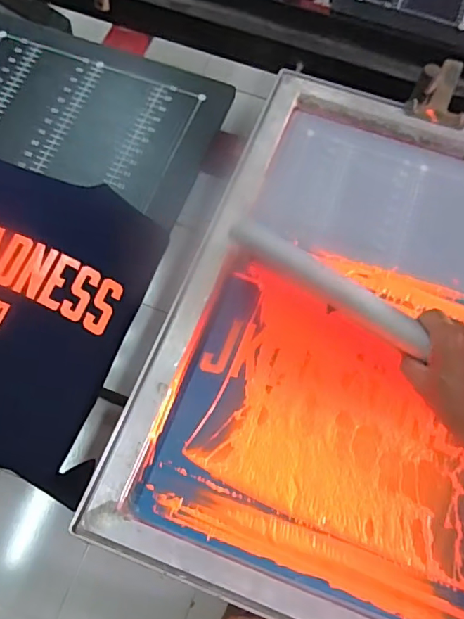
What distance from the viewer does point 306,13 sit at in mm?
825

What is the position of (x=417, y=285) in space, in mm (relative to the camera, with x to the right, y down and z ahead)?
(217, -23, 633)

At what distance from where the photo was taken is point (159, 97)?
73.2 cm

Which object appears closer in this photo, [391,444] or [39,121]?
[391,444]

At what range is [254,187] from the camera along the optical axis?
2.176ft

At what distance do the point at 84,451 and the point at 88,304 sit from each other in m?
0.176

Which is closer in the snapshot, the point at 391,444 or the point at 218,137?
the point at 391,444

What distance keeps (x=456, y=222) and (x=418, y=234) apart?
0.172 ft

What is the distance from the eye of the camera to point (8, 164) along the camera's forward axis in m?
0.665

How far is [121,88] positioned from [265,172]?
247 mm

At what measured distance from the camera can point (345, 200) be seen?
0.690 meters

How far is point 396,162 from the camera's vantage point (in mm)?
724

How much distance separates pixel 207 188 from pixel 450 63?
36.1 cm

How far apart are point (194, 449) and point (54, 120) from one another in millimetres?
497

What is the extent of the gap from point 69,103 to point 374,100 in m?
0.415

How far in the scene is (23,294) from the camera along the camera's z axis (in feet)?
1.945

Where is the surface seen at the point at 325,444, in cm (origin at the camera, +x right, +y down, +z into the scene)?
(9.6, 14.7, 53.0)

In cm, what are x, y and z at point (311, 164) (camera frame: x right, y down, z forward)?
(10.0, -18.4, 70.5)

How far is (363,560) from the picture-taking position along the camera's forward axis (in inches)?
18.93

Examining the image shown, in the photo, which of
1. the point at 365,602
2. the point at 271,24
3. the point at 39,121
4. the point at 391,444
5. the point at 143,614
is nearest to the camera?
the point at 365,602

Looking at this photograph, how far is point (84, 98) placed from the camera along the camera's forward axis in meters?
0.727

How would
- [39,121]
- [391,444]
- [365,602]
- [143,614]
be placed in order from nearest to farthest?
[365,602] → [391,444] → [39,121] → [143,614]

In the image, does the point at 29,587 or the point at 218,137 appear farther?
the point at 29,587
